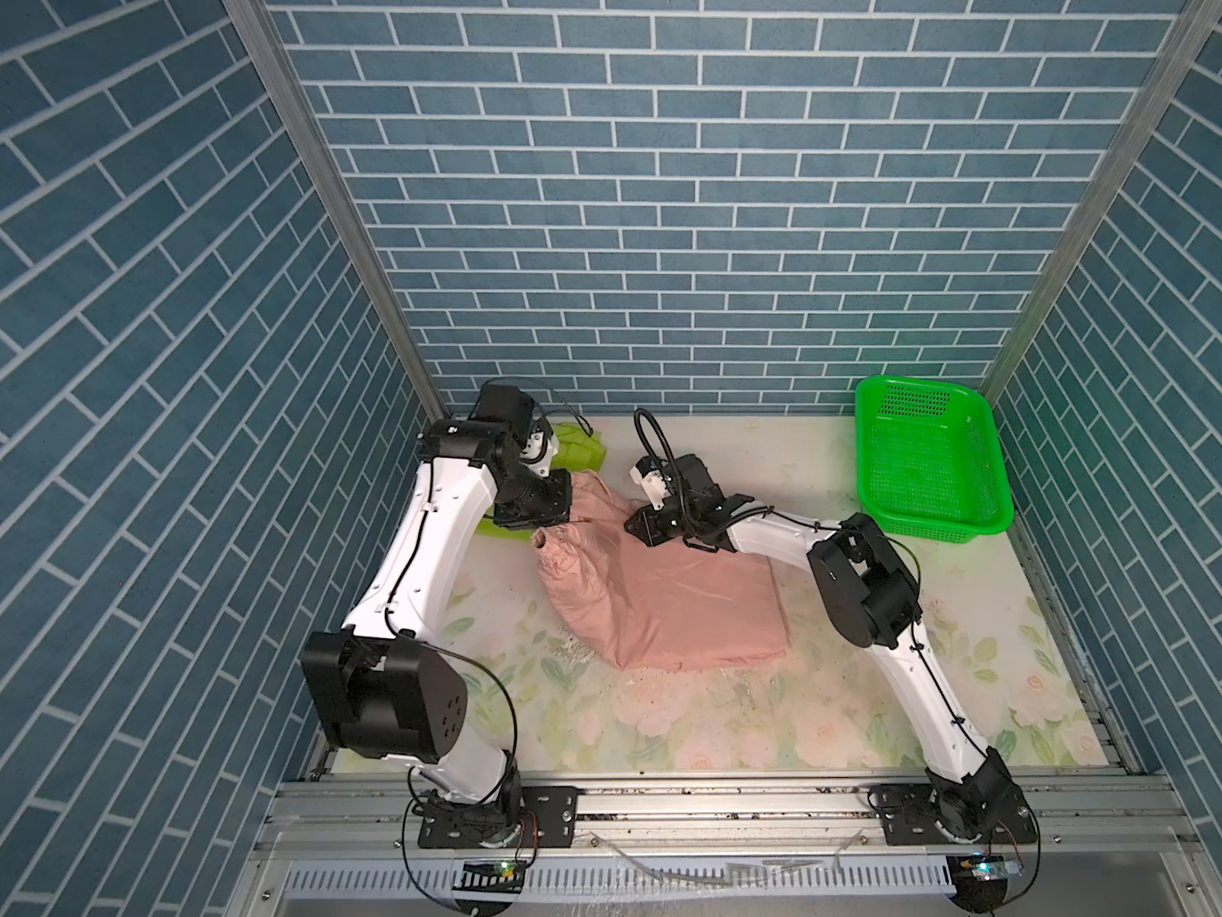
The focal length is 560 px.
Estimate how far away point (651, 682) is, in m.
0.872
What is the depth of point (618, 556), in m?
0.997
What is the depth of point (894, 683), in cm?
65.8
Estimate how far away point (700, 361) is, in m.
1.177
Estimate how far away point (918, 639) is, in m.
0.641
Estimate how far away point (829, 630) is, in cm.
92.8
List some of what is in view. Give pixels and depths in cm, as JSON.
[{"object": "green plastic basket", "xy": [931, 455], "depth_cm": 118.2}]
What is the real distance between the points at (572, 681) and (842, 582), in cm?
48.0
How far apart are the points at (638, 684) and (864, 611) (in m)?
0.412
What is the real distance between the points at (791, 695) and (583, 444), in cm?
61.8
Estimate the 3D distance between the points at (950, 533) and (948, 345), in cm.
39.8
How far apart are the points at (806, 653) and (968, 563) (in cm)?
35.9
